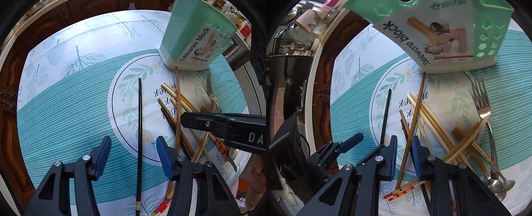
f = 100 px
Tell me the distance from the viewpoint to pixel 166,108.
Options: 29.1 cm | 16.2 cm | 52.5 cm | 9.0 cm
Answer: 16.2 cm
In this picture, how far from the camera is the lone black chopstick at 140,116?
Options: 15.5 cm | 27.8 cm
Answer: 15.5 cm
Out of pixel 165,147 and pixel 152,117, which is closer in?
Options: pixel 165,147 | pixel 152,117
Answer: pixel 165,147
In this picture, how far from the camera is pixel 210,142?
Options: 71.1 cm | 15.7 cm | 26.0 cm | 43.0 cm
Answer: 15.7 cm
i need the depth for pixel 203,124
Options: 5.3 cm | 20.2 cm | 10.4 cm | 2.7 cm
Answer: 10.4 cm
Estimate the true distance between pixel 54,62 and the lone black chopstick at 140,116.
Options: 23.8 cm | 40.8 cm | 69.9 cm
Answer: 23.8 cm
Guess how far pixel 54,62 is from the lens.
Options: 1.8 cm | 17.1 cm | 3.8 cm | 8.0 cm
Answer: 17.1 cm
